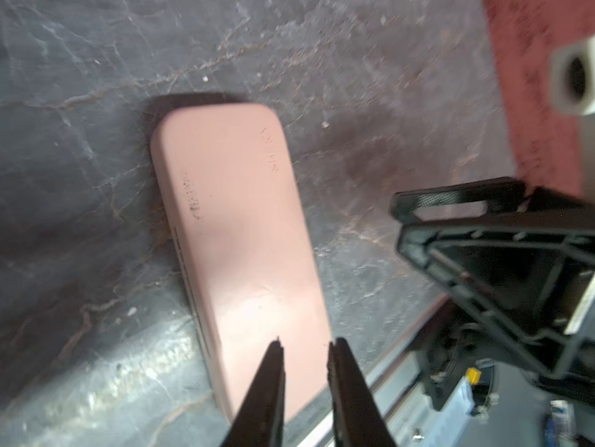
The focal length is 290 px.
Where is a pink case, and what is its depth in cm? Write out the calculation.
Position in the image: (221, 160)
Endpoints: (185, 277), (310, 244)
Apparent size = √((310 − 185)² + (277 − 244)²) = 129 px
Physical size ≈ 7.1 cm
Distance from the camera = focal length × physical size ÷ apparent size = 290 × 7.1 ÷ 129 = 16.0 cm
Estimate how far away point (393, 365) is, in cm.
25.6
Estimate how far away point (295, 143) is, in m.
0.213
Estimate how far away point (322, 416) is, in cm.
20.6
